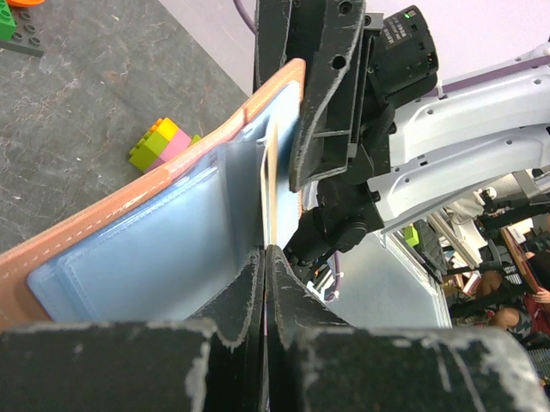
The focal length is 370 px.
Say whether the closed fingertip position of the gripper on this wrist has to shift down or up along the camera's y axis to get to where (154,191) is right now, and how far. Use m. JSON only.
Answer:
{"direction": "up", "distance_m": 0.023}

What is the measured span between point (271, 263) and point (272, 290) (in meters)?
0.022

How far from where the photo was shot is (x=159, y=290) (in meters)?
0.121

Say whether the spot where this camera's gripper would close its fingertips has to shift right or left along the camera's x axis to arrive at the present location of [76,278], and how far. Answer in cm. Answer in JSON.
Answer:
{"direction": "left", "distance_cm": 5.0}

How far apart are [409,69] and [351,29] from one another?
0.359 ft

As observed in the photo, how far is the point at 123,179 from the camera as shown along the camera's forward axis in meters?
0.371

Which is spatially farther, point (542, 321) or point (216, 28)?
point (542, 321)

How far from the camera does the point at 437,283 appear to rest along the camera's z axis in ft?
3.273

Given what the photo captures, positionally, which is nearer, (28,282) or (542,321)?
(28,282)

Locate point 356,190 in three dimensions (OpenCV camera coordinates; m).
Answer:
(0.094, -0.018, 0.431)

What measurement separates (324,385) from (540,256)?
12.283 ft

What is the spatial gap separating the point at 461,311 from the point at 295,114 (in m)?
3.570

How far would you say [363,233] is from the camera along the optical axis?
16.91 inches

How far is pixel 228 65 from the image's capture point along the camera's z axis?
2.285 feet

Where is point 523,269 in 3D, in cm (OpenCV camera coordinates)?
(194.7, 49.6, 290.5)

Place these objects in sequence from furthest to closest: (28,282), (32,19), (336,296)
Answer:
(336,296)
(32,19)
(28,282)

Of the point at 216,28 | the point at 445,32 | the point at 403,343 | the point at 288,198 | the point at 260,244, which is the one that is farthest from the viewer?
the point at 216,28

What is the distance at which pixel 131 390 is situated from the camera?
3.1 centimetres

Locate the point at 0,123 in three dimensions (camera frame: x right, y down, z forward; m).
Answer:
(-0.228, -0.069, 0.302)

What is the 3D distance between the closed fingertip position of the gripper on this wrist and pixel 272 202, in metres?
0.022

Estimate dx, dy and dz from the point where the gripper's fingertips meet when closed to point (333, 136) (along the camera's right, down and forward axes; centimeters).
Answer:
(4.0, -6.3, 8.4)

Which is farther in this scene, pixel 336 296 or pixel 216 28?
pixel 216 28

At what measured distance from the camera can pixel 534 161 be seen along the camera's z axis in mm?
390

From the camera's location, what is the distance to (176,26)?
616 millimetres

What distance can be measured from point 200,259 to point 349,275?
1.747 ft

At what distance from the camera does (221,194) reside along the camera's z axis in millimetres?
129

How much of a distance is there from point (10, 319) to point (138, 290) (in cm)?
3.3
